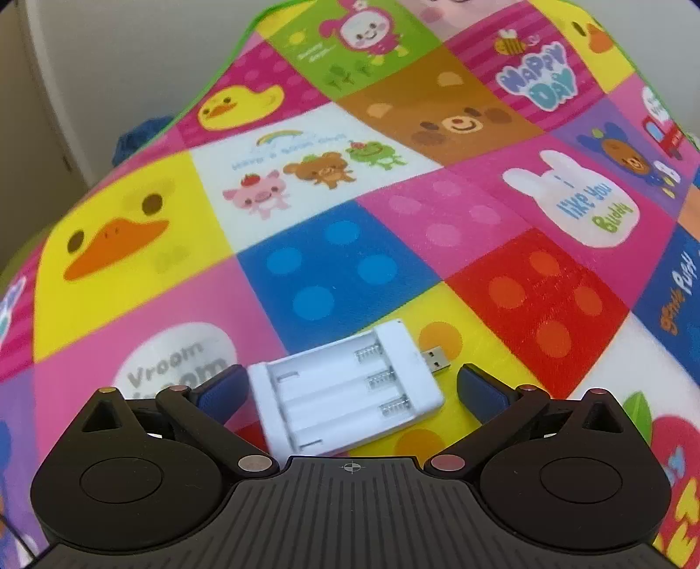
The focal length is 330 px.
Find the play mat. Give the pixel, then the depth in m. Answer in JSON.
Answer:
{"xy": [350, 262], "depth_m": 0.202}

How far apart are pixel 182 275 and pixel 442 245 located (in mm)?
180

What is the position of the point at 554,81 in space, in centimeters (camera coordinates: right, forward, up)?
(31.2, 34.6, 31.1)

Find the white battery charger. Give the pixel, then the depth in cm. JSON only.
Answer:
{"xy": [347, 389], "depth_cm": 13.5}

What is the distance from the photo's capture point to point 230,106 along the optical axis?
15.63 inches

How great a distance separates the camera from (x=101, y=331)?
177 millimetres

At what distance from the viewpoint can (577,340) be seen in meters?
0.150

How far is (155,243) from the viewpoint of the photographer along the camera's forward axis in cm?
23.1

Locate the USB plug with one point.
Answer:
(435,359)

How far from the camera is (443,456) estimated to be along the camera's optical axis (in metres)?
0.062

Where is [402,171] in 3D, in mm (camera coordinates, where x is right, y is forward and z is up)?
(46, 273, 101)

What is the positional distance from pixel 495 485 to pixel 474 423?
89 millimetres

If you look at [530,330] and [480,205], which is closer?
[530,330]

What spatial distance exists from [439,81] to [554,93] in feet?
0.605

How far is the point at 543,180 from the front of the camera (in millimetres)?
258

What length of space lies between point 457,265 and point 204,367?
0.526 feet

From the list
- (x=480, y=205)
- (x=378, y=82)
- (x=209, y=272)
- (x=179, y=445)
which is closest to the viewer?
(x=179, y=445)

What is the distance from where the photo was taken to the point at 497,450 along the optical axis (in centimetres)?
6.3

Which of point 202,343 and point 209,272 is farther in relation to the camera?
point 209,272

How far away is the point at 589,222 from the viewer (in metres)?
0.215
